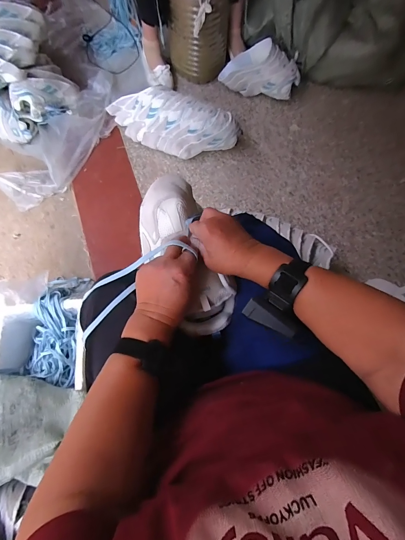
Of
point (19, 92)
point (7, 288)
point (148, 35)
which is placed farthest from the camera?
point (148, 35)

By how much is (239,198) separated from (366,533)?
0.903m

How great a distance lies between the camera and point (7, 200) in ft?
3.230

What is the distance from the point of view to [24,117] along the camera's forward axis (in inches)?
38.48

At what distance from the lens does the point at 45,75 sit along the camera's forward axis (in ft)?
3.082

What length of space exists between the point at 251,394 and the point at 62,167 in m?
0.961

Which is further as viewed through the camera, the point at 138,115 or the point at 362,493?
the point at 138,115

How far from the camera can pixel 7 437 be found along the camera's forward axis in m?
0.603

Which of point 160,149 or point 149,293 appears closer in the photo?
point 149,293

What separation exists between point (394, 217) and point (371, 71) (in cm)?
54.0

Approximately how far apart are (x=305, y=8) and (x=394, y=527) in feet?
4.520

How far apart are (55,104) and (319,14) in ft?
3.127

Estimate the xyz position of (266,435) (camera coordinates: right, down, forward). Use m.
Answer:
(0.063, 0.162, 0.279)

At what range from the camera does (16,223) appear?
97.4cm

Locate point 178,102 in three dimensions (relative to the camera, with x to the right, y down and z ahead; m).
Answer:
(-0.075, -0.528, 0.893)

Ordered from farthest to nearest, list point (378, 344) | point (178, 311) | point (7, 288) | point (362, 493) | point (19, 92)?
point (19, 92), point (7, 288), point (178, 311), point (378, 344), point (362, 493)

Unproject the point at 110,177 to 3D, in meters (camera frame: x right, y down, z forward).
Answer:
(-0.320, -0.320, 0.986)

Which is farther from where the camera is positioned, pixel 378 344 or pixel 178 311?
pixel 178 311

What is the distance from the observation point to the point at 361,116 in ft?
3.507

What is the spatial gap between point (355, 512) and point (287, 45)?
4.475 feet

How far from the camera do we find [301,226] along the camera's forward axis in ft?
3.072

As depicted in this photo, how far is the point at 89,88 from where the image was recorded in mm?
1060

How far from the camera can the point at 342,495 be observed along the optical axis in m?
0.179
